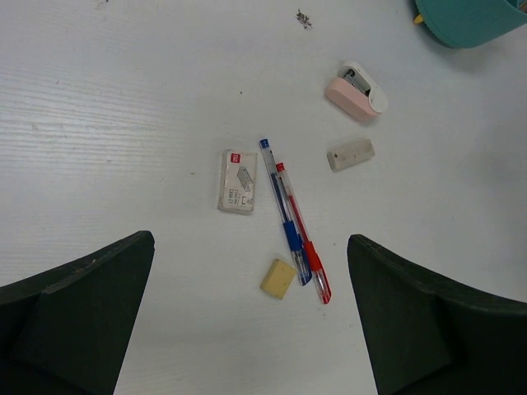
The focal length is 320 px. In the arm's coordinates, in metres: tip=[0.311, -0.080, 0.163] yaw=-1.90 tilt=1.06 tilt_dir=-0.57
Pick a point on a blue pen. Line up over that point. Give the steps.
Blue pen: pixel (293, 236)
Where the gripper would land: (188, 240)
Error right in the picture ≈ 0.100 m
Error up in the picture ≈ 0.005 m
Picture right, in the arm's axes = (cos(yaw), sin(yaw)) = (cos(-1.90), sin(-1.90)) = (-0.323, -0.946)
Picture up, in the arm's axes = (-sin(yaw), cos(yaw)) = (0.946, -0.323)
Move = error right × picture right + error up × picture up = 0.100 × (-0.323, -0.946) + 0.005 × (0.946, -0.323) = (-0.028, -0.096) m
Goal = tip + move = (0.311, -0.080) + (-0.028, -0.096) = (0.283, -0.176) m
Distance to move = √((-0.028)² + (-0.096)²) = 0.100 m
Lined up before moving (within 0.02 m)? 0.100 ≥ 0.02, so no
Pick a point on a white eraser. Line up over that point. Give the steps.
White eraser: pixel (239, 164)
Where the gripper would land: (188, 240)
Error right in the picture ≈ 0.040 m
Error up in the picture ≈ 0.069 m
Picture right, in the arm's axes = (cos(yaw), sin(yaw)) = (cos(-1.90), sin(-1.90)) = (-0.323, -0.946)
Picture up, in the arm's axes = (-sin(yaw), cos(yaw)) = (0.946, -0.323)
Move = error right × picture right + error up × picture up = 0.040 × (-0.323, -0.946) + 0.069 × (0.946, -0.323) = (0.052, -0.060) m
Goal = tip + move = (0.311, -0.080) + (0.052, -0.060) = (0.363, -0.140) m
Distance to move = √(0.052² + (-0.060)²) = 0.079 m
Lined up before moving (within 0.02 m)? 0.079 ≥ 0.02, so no
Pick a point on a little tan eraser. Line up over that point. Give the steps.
Little tan eraser: pixel (275, 284)
Where the gripper would land: (188, 240)
Error right in the picture ≈ 0.079 m
Error up in the picture ≈ -0.041 m
Picture right, in the arm's axes = (cos(yaw), sin(yaw)) = (cos(-1.90), sin(-1.90)) = (-0.323, -0.946)
Picture up, in the arm's axes = (-sin(yaw), cos(yaw)) = (0.946, -0.323)
Move = error right × picture right + error up × picture up = 0.079 × (-0.323, -0.946) + (-0.041) × (0.946, -0.323) = (-0.064, -0.061) m
Goal = tip + move = (0.311, -0.080) + (-0.064, -0.061) = (0.247, -0.141) m
Distance to move = √((-0.064)² + (-0.061)²) = 0.088 m
Lined up before moving (within 0.02 m)? 0.088 ≥ 0.02, so no
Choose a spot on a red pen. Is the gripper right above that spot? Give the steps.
Red pen: pixel (317, 269)
Where the gripper would land: (188, 240)
Error right in the picture ≈ 0.127 m
Error up in the picture ≈ -0.028 m
Picture right, in the arm's axes = (cos(yaw), sin(yaw)) = (cos(-1.90), sin(-1.90)) = (-0.323, -0.946)
Picture up, in the arm's axes = (-sin(yaw), cos(yaw)) = (0.946, -0.323)
Move = error right × picture right + error up × picture up = 0.127 × (-0.323, -0.946) + (-0.028) × (0.946, -0.323) = (-0.068, -0.111) m
Goal = tip + move = (0.311, -0.080) + (-0.068, -0.111) = (0.243, -0.191) m
Distance to move = √((-0.068)² + (-0.111)²) = 0.130 m
Lined up (within 0.02 m)? 0.130 ≥ 0.02, so no
